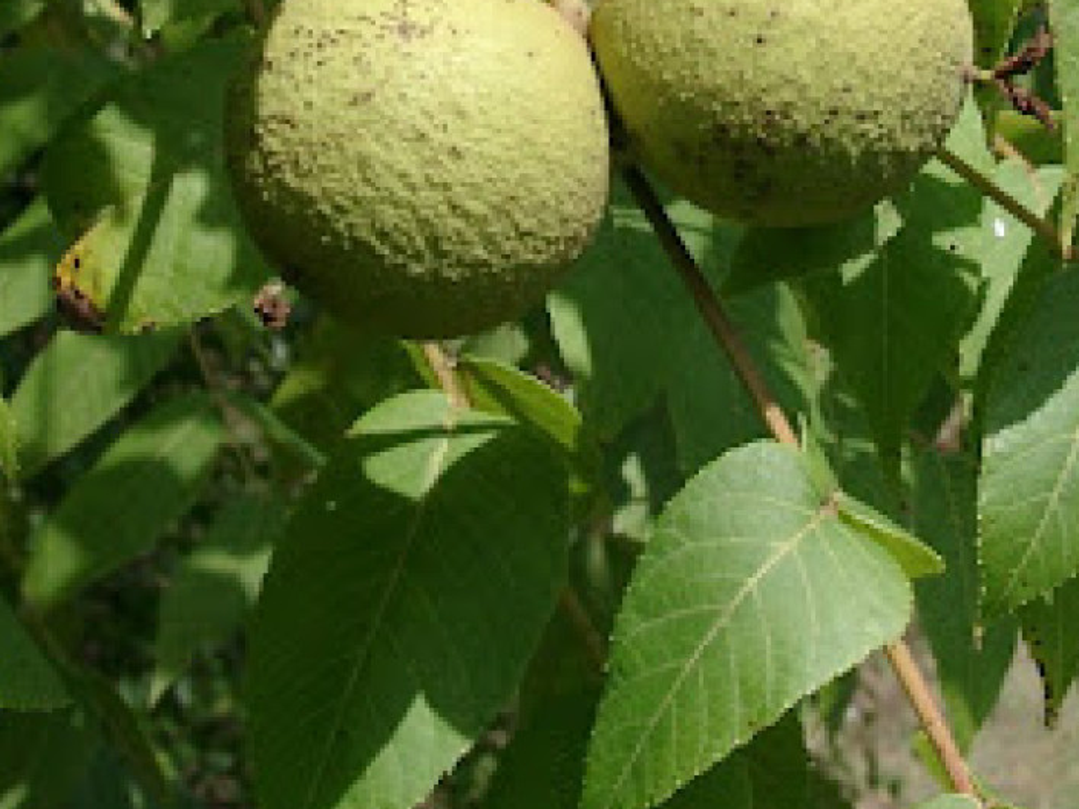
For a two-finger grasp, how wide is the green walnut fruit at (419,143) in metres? 0.049 m
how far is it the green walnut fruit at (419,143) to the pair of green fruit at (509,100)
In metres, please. 0.013 m
